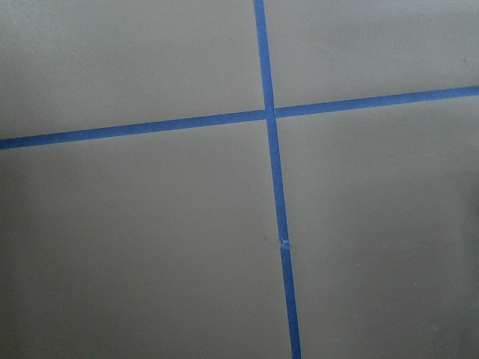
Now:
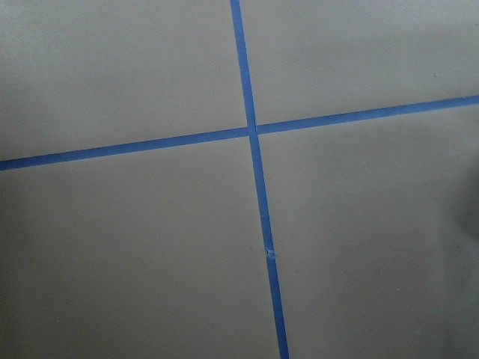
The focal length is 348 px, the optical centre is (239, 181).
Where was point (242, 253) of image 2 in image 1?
[256, 242]
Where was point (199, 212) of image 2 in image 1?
[211, 199]
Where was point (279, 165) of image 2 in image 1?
[297, 151]
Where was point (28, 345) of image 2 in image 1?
[30, 333]
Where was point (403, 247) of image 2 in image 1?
[424, 240]
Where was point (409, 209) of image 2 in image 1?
[432, 201]
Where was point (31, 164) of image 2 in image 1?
[33, 144]
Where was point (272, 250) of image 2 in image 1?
[287, 241]
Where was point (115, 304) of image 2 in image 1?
[121, 293]
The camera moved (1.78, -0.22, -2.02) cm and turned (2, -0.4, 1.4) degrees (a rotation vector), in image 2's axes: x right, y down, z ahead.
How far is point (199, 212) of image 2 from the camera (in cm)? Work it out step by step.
In image 1: (211, 199)
Lens distortion: small
With the camera's turn undone = (211, 199) rotated by (-2, 0.4, -1.4) degrees = (214, 212)
Disparity in x = 214 - 199 = 15 px
Pixels from centre = 214 - 239 = -25 px
Depth = (focal length · move right - pixels from centre · move ahead) / disparity = (348 · 1.78 - (-25) · (-2.02)) / 15 = (619.44 - 50.5) / 15 = 568.94 / 15 = 37.9 cm
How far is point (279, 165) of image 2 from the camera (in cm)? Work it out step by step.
In image 1: (297, 151)
Lens distortion: small
With the camera's turn undone = (297, 151) rotated by (-2, 0.4, -1.4) degrees = (299, 162)
Disparity in x = 299 - 279 = 20 px
Pixels from centre = 299 - 239 = 60 px
Depth = (focal length · move right - pixels from centre · move ahead) / disparity = (348 · 1.78 - 60 · (-2.02)) / 20 = (619.44 - (-121.2)) / 20 = 740.64 / 20 = 37.0 cm
